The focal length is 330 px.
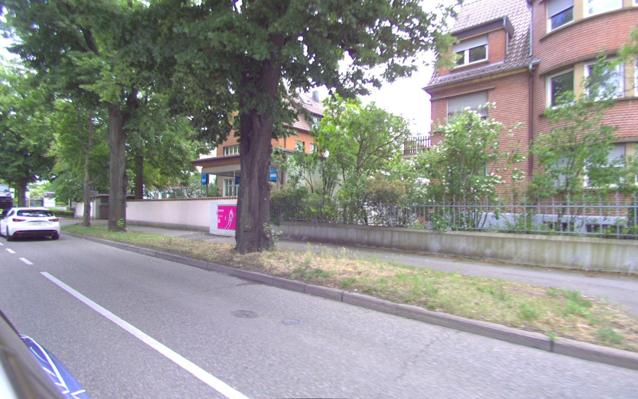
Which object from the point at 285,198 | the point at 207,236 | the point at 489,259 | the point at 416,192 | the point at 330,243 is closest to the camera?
the point at 489,259

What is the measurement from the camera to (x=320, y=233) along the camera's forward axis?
1258 cm

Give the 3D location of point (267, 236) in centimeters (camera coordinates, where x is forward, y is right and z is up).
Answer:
(858, -121, -95)

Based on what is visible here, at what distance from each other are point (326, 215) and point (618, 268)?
837 centimetres

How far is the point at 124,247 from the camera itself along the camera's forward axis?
40.2ft

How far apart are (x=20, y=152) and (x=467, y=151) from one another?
4434 centimetres

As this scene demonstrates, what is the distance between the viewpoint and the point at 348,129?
15.3m

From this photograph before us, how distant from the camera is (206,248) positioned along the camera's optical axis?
963cm

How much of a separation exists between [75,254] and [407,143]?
41.4 ft

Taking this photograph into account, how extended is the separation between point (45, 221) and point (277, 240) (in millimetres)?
11266

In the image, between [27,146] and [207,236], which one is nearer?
[207,236]

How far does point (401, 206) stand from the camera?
38.0ft

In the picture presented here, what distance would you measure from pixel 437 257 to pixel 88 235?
15590mm

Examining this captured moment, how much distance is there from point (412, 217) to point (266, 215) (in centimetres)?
471

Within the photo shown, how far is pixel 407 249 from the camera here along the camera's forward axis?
10242 mm

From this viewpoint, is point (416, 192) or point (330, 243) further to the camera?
point (330, 243)

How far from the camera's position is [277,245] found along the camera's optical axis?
359 inches

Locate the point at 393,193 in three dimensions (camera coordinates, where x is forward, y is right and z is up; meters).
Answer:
(10.73, 2.58, 0.14)

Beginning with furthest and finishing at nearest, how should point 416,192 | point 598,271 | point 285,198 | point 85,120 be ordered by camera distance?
point 85,120, point 285,198, point 416,192, point 598,271

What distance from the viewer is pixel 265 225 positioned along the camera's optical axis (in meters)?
8.69

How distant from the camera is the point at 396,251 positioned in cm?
1032

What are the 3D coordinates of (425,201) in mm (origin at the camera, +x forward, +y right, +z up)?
(10183, 3422, -109)
